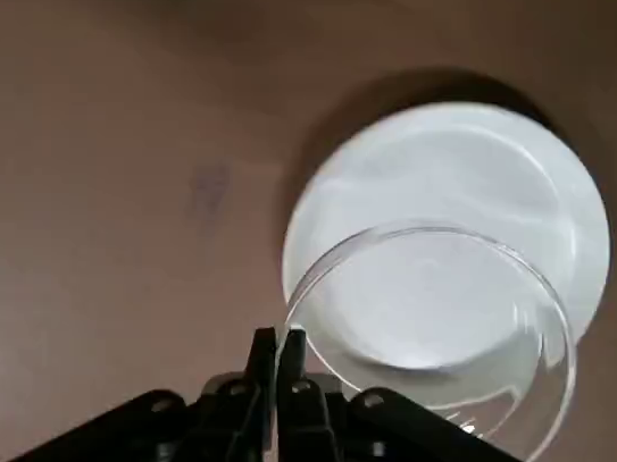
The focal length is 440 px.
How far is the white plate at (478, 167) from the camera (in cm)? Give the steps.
Real size ≈ 17.1 cm
Edge pixels: (304, 190), (608, 233)
Size in pixels = sqrt((608 - 304)^2 + (233 - 190)^2) = 307 px
Depth = focal length * real size / size in pixels = 440 * 17.1 / 307 = 24.5 cm
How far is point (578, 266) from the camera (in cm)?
25.6
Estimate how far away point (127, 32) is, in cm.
23.2
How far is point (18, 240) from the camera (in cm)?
25.4
